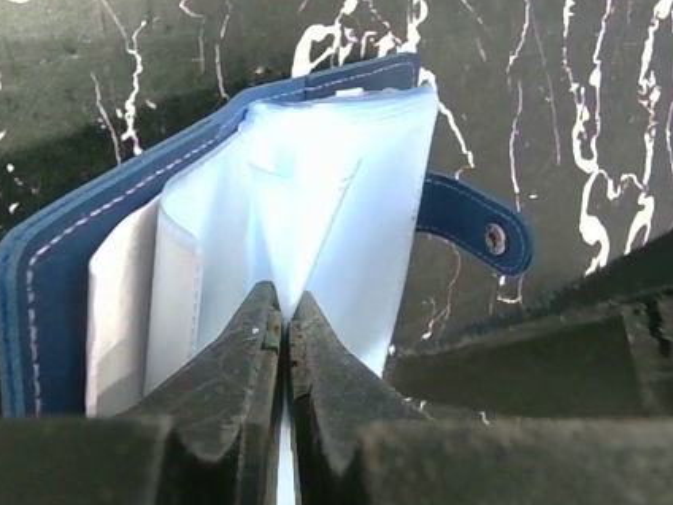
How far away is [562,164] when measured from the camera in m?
0.291

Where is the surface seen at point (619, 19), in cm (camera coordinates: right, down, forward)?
(11.8, -9.8, 28.9)

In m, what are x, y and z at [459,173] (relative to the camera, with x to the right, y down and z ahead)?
(0.044, -0.029, 0.250)

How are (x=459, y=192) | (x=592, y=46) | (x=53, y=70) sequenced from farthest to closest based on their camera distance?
(x=592, y=46)
(x=459, y=192)
(x=53, y=70)

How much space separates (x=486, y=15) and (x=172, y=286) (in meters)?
0.153

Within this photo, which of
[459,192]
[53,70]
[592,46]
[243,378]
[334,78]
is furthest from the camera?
[592,46]

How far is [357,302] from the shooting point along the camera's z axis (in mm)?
192

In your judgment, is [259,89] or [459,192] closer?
[259,89]

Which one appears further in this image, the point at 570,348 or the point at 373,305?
the point at 373,305

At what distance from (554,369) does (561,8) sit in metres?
0.161

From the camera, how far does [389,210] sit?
0.185 meters

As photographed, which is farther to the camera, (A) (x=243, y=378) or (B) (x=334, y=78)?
(B) (x=334, y=78)

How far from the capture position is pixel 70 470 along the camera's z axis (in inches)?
1.24

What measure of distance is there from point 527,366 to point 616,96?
0.189m

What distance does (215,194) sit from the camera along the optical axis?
0.483 feet

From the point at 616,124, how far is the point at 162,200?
0.785 feet

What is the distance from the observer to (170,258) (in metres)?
0.144

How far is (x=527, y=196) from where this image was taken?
0.281m

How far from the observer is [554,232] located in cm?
30.1

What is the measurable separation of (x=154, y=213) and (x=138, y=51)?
4.9 centimetres

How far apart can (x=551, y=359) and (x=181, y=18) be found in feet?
0.392

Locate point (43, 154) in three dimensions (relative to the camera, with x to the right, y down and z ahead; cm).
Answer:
(-6.8, -2.3, 15.4)

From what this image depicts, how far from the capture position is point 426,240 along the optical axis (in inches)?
9.78
